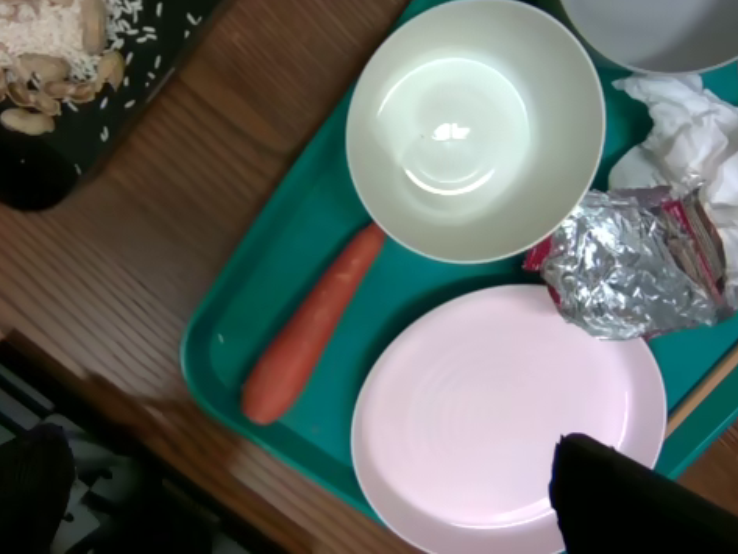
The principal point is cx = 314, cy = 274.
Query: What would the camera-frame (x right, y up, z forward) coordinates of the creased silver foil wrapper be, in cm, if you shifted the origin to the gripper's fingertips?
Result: (16.0, 2.3, 15.8)
